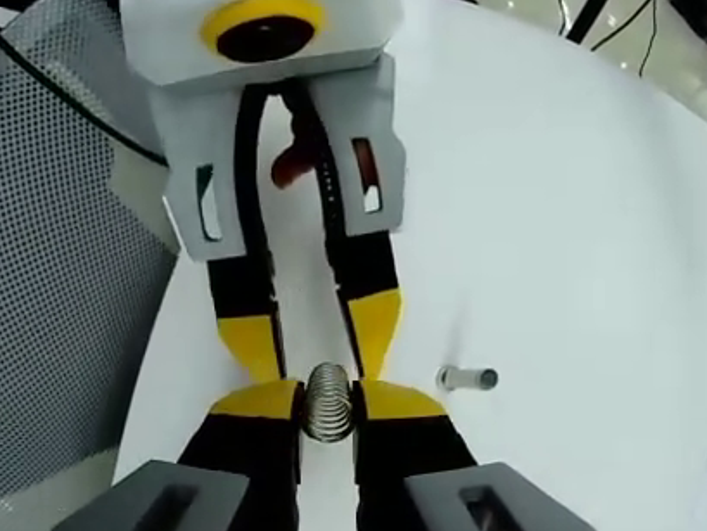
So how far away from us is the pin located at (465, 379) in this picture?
0.184 meters.

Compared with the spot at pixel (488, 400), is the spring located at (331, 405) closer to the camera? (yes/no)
Yes.

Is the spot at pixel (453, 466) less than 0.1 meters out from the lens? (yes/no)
Yes.

